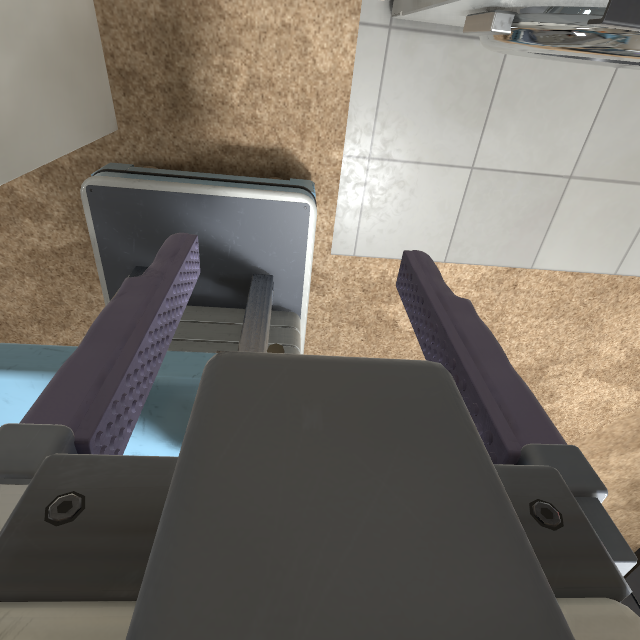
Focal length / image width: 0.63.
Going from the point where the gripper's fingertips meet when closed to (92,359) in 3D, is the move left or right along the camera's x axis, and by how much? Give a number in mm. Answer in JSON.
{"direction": "left", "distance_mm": 44}

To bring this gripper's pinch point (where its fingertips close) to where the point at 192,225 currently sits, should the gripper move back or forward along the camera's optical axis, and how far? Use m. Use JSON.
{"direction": "forward", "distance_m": 0.836}

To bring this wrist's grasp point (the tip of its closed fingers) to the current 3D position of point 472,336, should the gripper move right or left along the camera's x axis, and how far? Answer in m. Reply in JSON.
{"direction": "right", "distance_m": 0.051}

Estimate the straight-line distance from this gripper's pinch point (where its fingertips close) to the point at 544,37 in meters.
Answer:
0.595

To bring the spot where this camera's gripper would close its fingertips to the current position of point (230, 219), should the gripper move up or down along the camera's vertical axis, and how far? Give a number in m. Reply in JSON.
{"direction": "up", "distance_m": 0.221}

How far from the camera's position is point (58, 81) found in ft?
2.412

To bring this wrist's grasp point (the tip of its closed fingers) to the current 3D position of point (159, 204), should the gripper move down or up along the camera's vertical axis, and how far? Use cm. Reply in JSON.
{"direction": "up", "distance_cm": 25.0}

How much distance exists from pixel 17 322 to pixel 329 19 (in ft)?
4.402

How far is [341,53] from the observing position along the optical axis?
3.298 feet

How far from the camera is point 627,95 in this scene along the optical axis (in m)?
1.087

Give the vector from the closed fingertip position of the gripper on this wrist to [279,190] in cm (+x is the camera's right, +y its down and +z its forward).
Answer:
(-9.1, -29.0, 82.7)

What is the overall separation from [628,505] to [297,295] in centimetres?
230.0

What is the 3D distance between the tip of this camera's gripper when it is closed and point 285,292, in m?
0.959

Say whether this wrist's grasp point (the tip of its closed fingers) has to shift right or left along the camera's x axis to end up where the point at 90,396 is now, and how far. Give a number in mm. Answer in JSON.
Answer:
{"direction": "left", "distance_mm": 39}

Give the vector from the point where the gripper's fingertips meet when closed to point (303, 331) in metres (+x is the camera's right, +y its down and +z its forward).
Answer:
(-0.041, 0.058, 1.032)

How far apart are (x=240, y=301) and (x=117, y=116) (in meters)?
0.569

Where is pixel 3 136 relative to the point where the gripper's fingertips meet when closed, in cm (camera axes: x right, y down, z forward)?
(-45.6, -24.5, 43.3)

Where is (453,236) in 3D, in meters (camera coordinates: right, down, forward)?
(0.420, -0.263, 1.289)

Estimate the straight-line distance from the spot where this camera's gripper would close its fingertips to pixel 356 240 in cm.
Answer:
114.3

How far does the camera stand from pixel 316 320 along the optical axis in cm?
144.3
